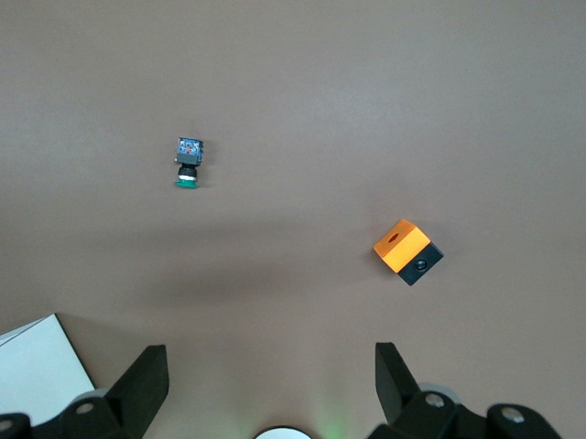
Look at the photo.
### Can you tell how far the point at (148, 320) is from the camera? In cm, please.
64.8 cm

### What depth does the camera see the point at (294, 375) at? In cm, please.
66.5 cm

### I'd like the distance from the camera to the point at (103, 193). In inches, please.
23.9 in

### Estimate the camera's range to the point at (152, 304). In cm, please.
64.2 cm

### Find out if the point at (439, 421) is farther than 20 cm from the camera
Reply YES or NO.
NO

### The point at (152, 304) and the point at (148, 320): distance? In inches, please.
1.3 in

